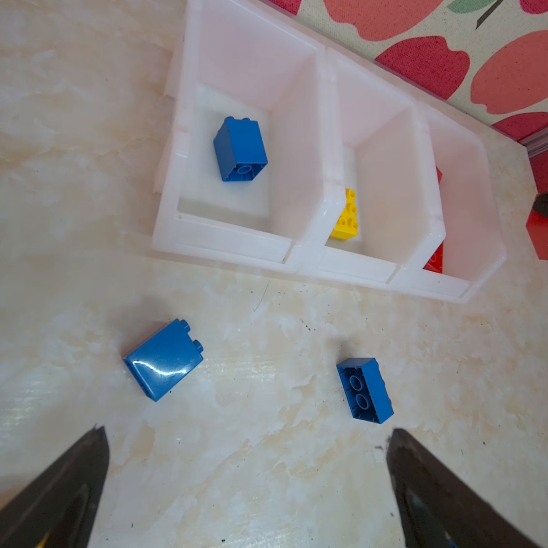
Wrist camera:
Straight-line distance from the fingertips of the gripper to the blue lego seen at (163, 360): at most 140 mm?
A) Yes
B) No
A
In the photo, do the fingertips sit to the right or to the left of the blue brick seen at (358, 370)?
A) left
B) right
A
Select right or left: which side of the yellow lego seen at (346, 229) is the gripper on in the image?
A) right
B) left
B
Camera-relative depth: does the yellow lego seen at (346, 229) move closer or farther to get to the blue lego seen at (163, 360)?
A) closer
B) farther
A
which way does the yellow lego seen at (346, 229) move in the image to get to the blue lego seen at (163, 360), up or down?
A) down
B) up
A
